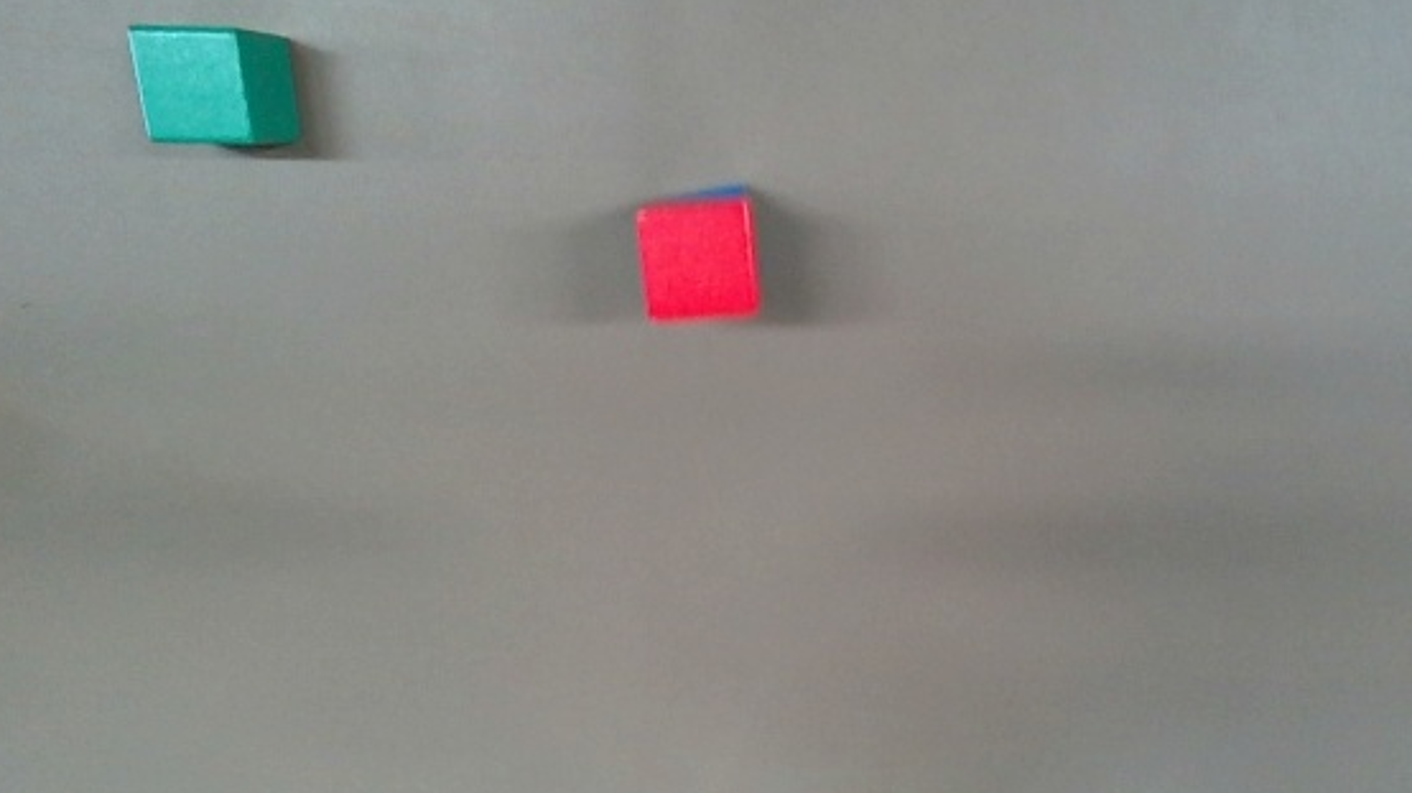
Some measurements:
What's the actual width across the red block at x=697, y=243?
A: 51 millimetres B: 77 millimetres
A
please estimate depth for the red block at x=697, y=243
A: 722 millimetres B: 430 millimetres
B
